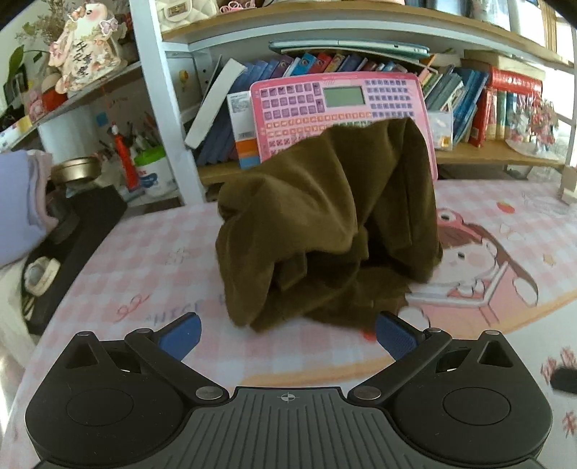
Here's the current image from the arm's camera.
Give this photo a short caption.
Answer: A robot gripper faces a crumpled cloth on a pink checked table in front of a bookshelf.
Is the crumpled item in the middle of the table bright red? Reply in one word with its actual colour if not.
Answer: Brown
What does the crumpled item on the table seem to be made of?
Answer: Soft fabric
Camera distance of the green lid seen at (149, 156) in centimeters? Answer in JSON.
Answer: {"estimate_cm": 49.0}
